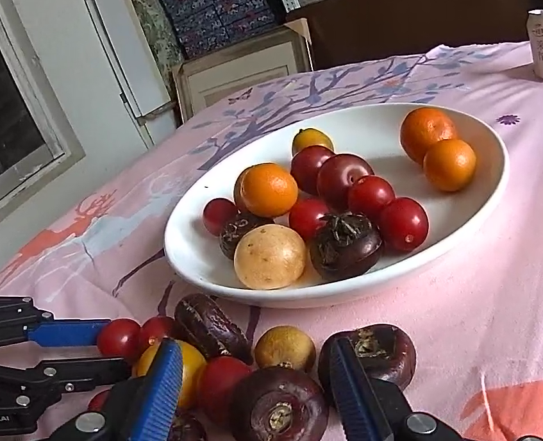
(1) Camera distance of the surface at (x=202, y=282), in millimeters?
Solution: 217mm.
(2) Give the depth of the surface at (x=109, y=3) relative to the camera. [millimeters]
Solution: 1392mm.
(3) distance the surface at (x=202, y=282) and the surface at (x=31, y=304)
[millimeters]
Solution: 129mm.
(4) Distance from camera: which is greater, the surface at (x=513, y=386) or the surface at (x=31, y=304)?
Solution: The surface at (x=31, y=304).
